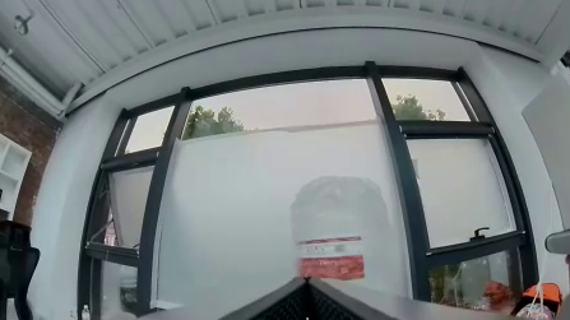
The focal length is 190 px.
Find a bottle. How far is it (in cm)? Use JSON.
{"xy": [337, 231], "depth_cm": 43.7}
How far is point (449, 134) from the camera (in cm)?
113.3
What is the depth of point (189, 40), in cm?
122.8
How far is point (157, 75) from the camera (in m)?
1.37
